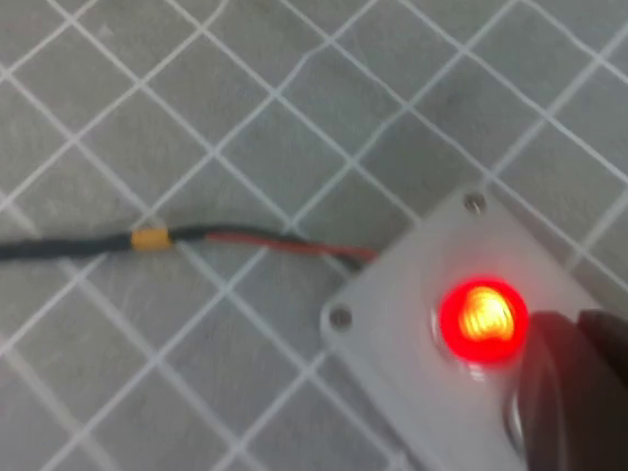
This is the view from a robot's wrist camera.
how far is it pixel (300, 200) to pixel (249, 103)
Use cm. A rough figure will do.
6cm
What's the camera's distance to pixel (249, 103) (cm)? A rough figure will do.
32cm
Could you estimate how far pixel (494, 52) is from the camera (cm)? A rough figure will do.
33cm
Depth to pixel (220, 278), please. Use cm. A rough figure will do.
29cm
I want to know how far pixel (72, 35) is from pixel (220, 278). Use cm. A rough figure will do.
15cm
Could you tell me how far apart pixel (124, 159) and pixel (494, 52) really are (cm)? A rough figure will do.
18cm
